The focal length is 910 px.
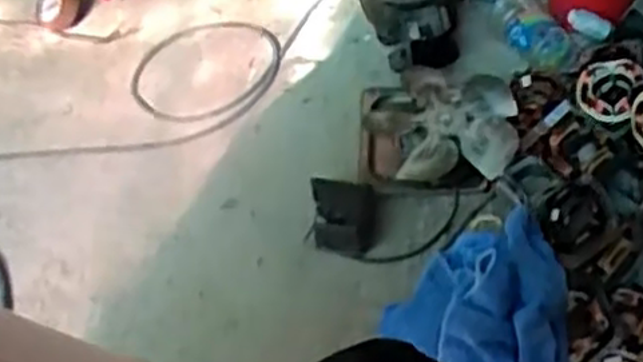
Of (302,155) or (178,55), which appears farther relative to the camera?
(178,55)

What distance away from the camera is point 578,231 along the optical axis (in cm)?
96.1

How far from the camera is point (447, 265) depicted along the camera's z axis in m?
1.015

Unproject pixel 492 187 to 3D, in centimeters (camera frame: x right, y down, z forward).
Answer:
(20.7, 0.8, 108.1)

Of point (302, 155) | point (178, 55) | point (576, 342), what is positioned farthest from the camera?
point (178, 55)

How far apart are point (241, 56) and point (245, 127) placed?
0.137 metres

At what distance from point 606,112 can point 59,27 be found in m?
0.847

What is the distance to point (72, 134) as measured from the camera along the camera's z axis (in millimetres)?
1270

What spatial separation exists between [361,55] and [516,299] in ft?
1.524

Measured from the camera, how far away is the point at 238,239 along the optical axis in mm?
1109

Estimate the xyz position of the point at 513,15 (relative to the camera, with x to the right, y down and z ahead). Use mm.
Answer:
(258, -222, 1183)

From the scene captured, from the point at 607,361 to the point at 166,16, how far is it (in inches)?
32.63

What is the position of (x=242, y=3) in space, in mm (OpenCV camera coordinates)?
(-117, -267, 1365)

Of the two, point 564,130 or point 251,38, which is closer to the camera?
point 564,130

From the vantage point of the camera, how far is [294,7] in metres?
1.321

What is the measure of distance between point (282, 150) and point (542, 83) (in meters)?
0.342

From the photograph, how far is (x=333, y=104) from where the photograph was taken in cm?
120.8

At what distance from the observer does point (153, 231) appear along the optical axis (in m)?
1.160

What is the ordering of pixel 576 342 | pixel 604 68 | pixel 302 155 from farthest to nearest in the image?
1. pixel 302 155
2. pixel 604 68
3. pixel 576 342

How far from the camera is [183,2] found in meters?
1.379

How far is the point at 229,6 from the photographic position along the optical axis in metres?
1.362

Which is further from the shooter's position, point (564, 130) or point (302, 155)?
point (302, 155)

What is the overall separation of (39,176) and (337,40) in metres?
0.441
